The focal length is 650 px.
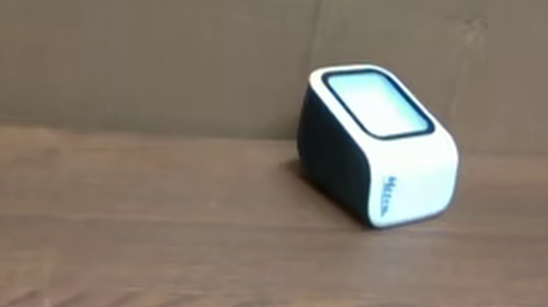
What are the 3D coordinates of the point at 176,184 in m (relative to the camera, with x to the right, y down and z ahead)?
(-0.081, 0.026, 0.529)

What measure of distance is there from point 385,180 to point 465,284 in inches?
3.63

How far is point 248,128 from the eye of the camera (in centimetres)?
64.4

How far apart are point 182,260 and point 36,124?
10.25 inches

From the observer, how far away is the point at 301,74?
2.068 ft

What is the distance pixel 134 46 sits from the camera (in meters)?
0.593

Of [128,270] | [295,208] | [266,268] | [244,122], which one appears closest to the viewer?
[128,270]

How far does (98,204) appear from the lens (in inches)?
18.98

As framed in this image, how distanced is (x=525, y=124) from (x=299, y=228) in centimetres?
31.1

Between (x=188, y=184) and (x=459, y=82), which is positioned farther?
(x=459, y=82)

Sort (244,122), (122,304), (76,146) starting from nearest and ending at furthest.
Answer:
(122,304) < (76,146) < (244,122)

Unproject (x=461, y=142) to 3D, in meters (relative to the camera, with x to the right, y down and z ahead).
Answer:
(0.184, -0.009, 0.690)

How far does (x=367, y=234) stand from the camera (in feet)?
1.646

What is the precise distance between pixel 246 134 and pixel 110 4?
178 mm

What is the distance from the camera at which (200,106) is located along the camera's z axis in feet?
2.059

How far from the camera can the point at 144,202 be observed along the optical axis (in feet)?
1.627

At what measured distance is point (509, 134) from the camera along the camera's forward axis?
0.696 metres

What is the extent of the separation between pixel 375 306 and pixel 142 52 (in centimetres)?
32.0

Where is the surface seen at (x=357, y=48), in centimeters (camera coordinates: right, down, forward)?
(7.4, -9.5, 62.9)

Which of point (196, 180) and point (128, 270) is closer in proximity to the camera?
point (128, 270)

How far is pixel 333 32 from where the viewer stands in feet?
2.029

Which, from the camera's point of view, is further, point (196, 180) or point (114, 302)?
point (196, 180)

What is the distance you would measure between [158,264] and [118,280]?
3.3 cm
